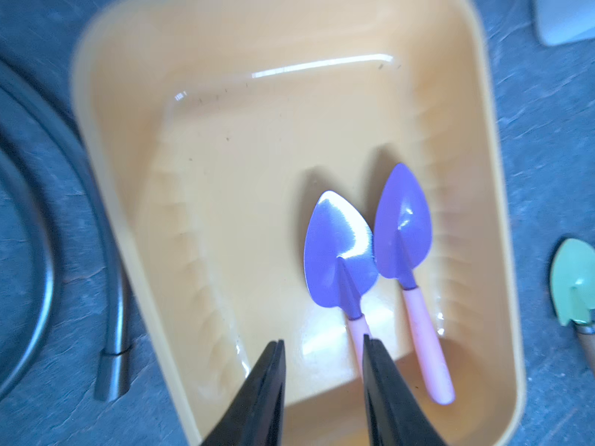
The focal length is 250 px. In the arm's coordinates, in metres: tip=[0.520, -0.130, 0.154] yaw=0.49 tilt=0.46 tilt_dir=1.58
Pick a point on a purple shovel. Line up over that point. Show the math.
Purple shovel: at (340, 247)
Spot straight below the gripper: (287, 267)
Gap right in the image ≈ 0.047 m
Gap up in the image ≈ 0.016 m
Image right, in the arm's axes = (cos(yaw), sin(yaw)) = (cos(0.49), sin(0.49)) = (0.882, 0.471)
Image up, in the arm's axes = (-sin(yaw), cos(yaw)) = (-0.471, 0.882)
Move = gap right × image right + gap up × image up = 0.047 × (0.882, 0.471) + 0.016 × (-0.471, 0.882) = (0.034, 0.036) m
New position = tip + move = (0.520, -0.130) + (0.034, 0.036) = (0.554, -0.094) m
Distance to move = √(0.034² + 0.036²) = 0.050 m
Lined up already (within 0.02 m)? 0.050 ≥ 0.02, so no
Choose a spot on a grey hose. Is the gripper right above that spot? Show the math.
Grey hose: at (114, 270)
Spot straight below the gripper: (287, 267)
Gap right in the image ≈ -0.130 m
Gap up in the image ≈ 0.008 m
Image right, in the arm's axes = (cos(yaw), sin(yaw)) = (cos(0.49), sin(0.49)) = (0.882, 0.471)
Image up, in the arm's axes = (-sin(yaw), cos(yaw)) = (-0.471, 0.882)
Move = gap right × image right + gap up × image up = -0.130 × (0.882, 0.471) + 0.008 × (-0.471, 0.882) = (-0.118, -0.054) m
New position = tip + move = (0.520, -0.130) + (-0.118, -0.054) = (0.402, -0.184) m
Distance to move = √((-0.118)² + (-0.054)²) = 0.130 m
Lined up (within 0.02 m)? 0.130 ≥ 0.02, so no
